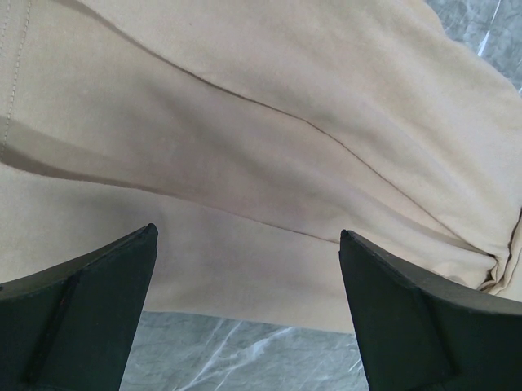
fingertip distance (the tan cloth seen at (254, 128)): 6.6 cm
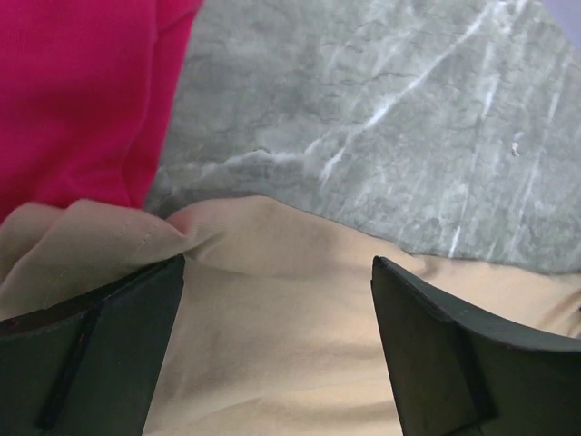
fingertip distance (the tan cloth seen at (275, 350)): 6.8 cm
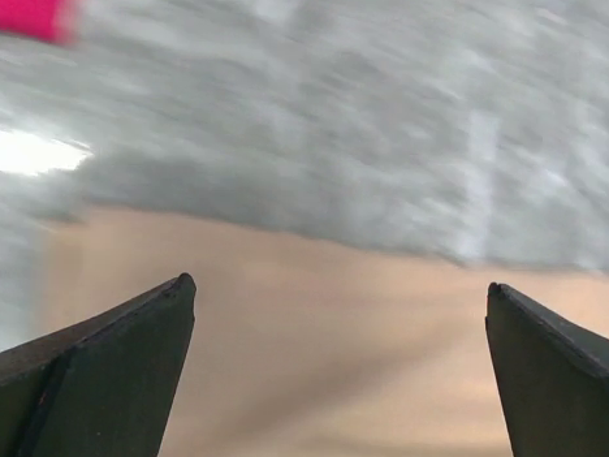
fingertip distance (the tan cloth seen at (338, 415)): 15.6 cm
